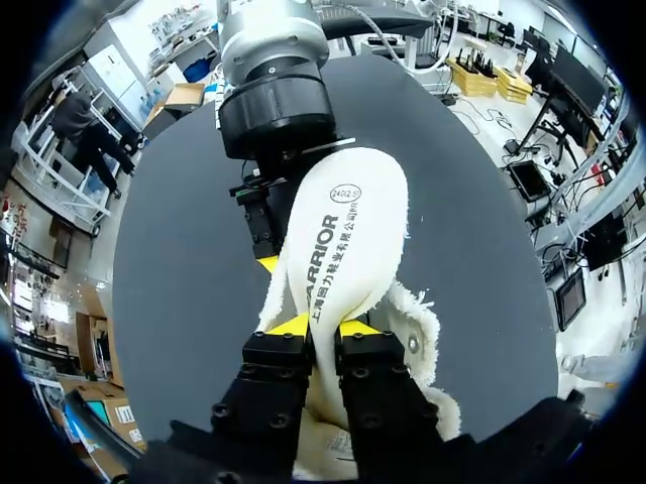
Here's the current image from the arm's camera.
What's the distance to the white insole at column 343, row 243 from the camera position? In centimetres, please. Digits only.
9.4

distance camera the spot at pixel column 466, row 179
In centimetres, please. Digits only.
21.4

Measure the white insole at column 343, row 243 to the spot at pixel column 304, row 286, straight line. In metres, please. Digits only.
0.028

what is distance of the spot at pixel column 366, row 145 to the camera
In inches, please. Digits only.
9.9

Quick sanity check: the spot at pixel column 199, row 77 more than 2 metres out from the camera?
Yes

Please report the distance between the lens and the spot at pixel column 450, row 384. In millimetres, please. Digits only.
142

